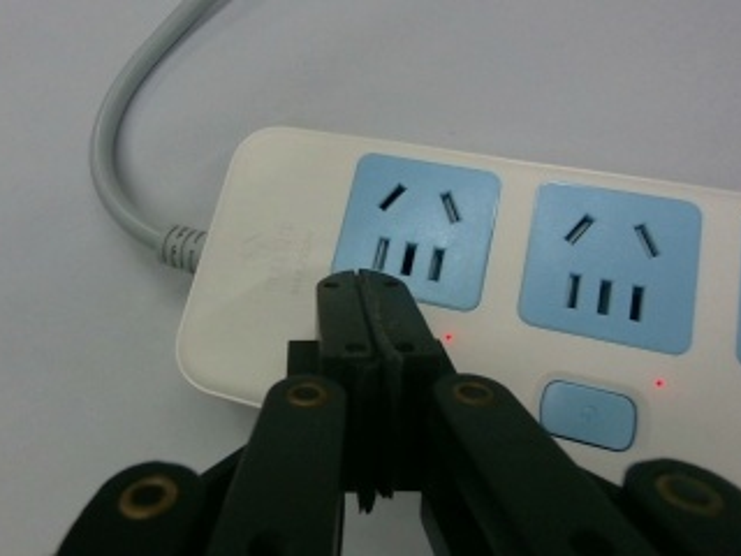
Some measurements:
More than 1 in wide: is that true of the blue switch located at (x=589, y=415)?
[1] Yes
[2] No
2
